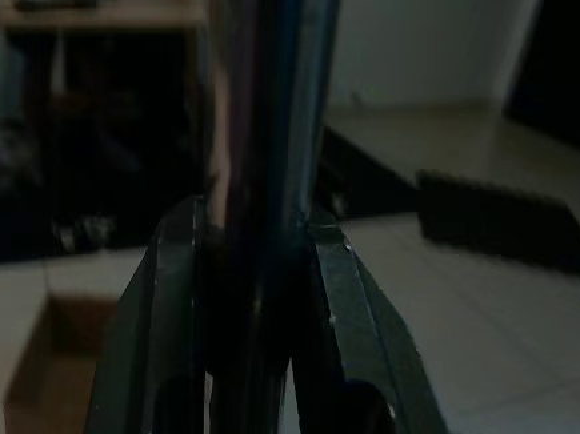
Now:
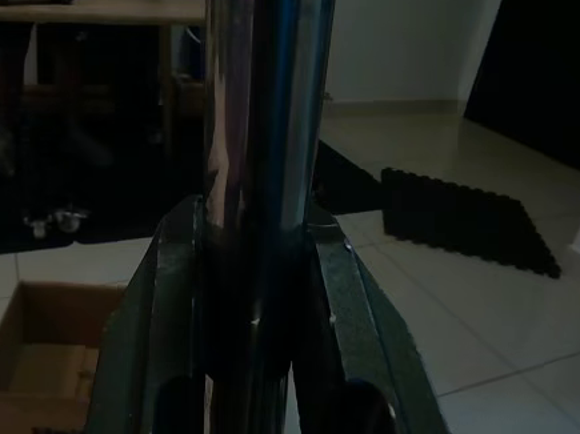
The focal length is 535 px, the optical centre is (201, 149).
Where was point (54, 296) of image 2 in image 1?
[82, 307]
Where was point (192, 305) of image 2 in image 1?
on the gripper
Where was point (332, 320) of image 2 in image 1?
on the gripper
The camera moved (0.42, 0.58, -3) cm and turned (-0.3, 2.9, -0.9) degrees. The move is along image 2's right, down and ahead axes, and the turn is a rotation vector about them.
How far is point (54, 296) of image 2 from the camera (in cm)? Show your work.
Match in image 1: (82, 307)
Lens distortion: small
Without the rotation = (82, 307) rotated by (0.3, -2.9, 0.9) degrees = (51, 304)
Disparity in y = 304 − 296 = 8 px, too small to triangulate
Depth by eye ≈ 102.9 cm
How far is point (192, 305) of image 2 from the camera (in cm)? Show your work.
Match in image 1: it moves with the camera, so can't triangulate
Depth by eye ≈ 7.0 cm
